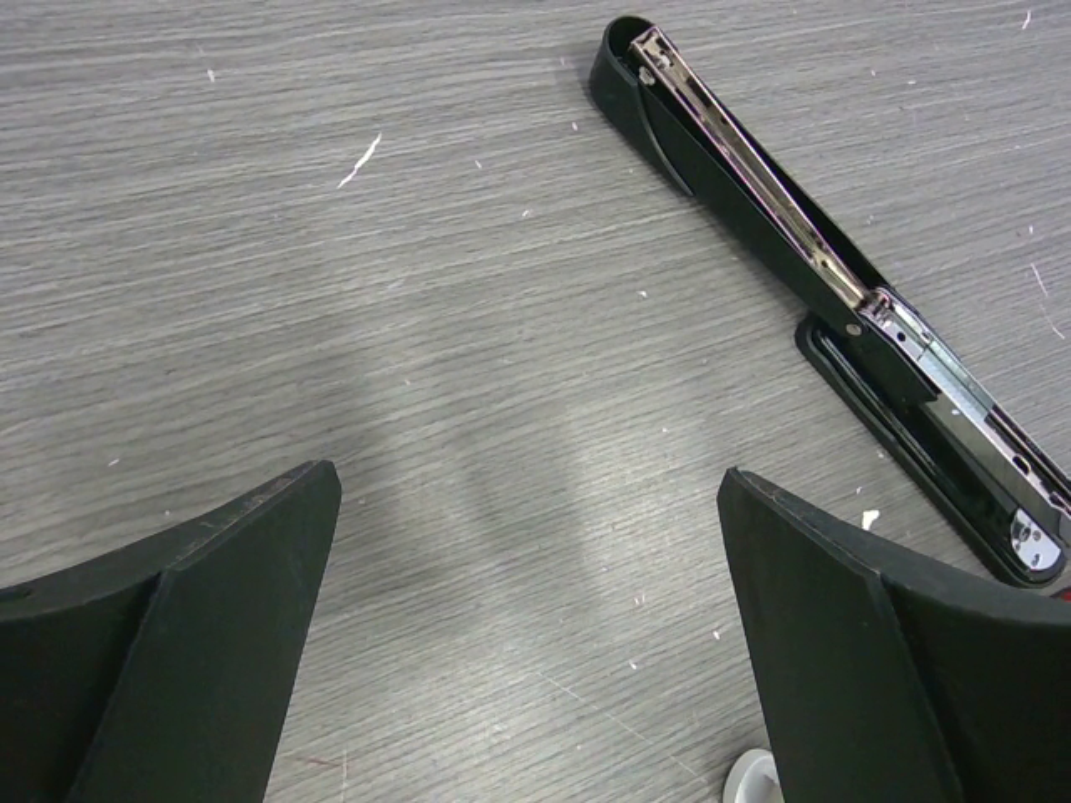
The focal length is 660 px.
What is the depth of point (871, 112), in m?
0.29
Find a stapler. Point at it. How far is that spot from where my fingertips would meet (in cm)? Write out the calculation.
Where the fingertips would meet: pixel (526, 479), depth ≈ 14.9 cm
Stapler: pixel (867, 342), depth ≈ 24.6 cm
Forward = object depth - fingertip depth = 24.6 - 14.9 = 9.7 cm
Right of the fingertips ≈ 12.8 cm
Down from the fingertips ≈ -4.0 cm
Total distance = √(forward² + right² + down²) = √(9.7² + 12.8² + (-4.0)²) = 16.6 cm
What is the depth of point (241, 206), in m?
0.22
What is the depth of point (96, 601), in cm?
7.0
